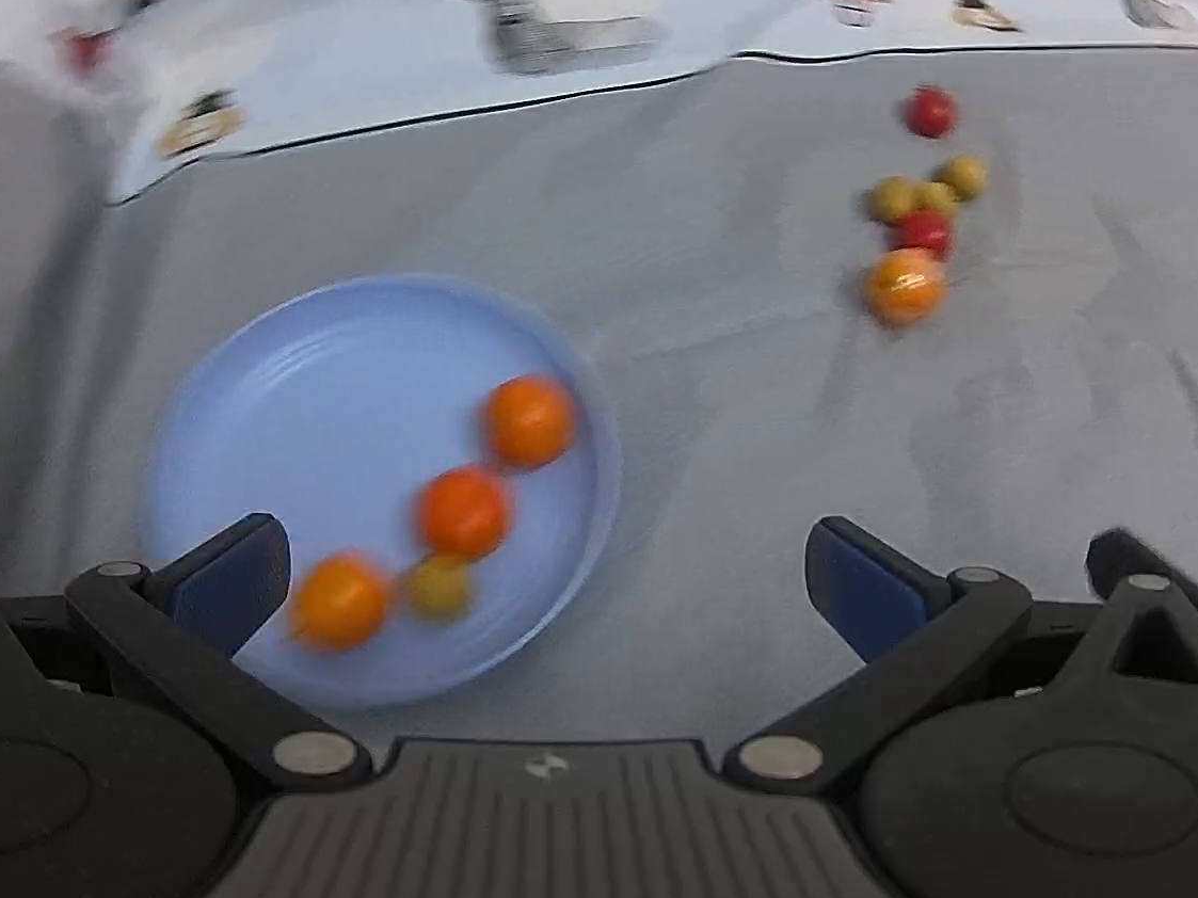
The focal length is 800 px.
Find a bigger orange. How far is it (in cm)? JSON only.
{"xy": [464, 508], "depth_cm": 29.6}
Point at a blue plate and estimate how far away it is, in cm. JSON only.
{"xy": [351, 393], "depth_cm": 35.1}
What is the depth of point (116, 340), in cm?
37.5
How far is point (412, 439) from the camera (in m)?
0.34
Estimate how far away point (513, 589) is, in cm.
29.8
